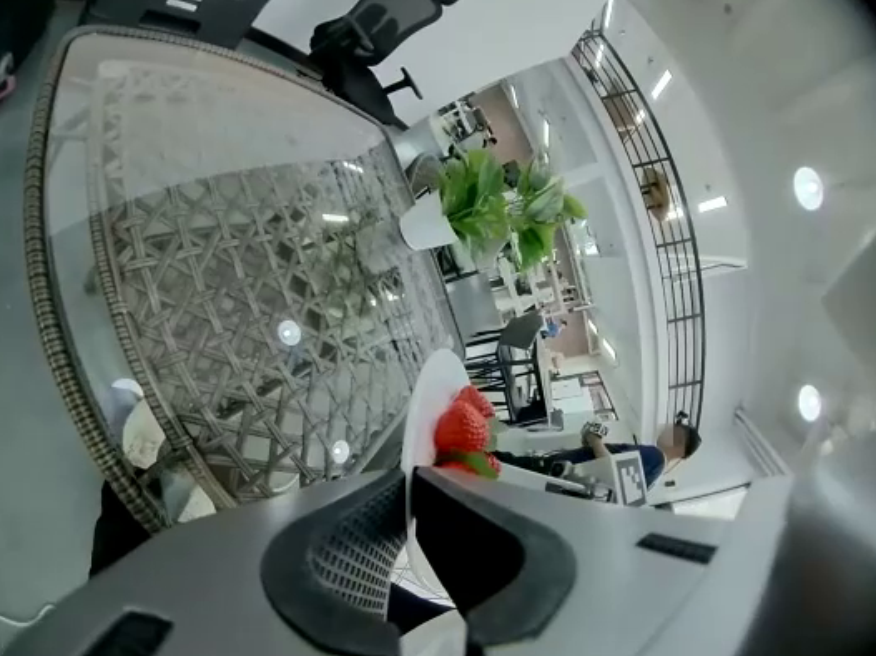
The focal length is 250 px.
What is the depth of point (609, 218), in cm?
322.1
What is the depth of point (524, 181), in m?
0.338
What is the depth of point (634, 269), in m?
3.155
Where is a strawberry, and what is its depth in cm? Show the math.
Pixel: (459, 429)
Edges: (460, 400), (462, 450)
Size in pixels = √((462 - 460)² + (450 - 400)²) = 50 px
True size ≈ 2.9 cm
Distance from the camera = focal length × true size / size in pixels = 250 × 2.9 / 50 = 14.5 cm
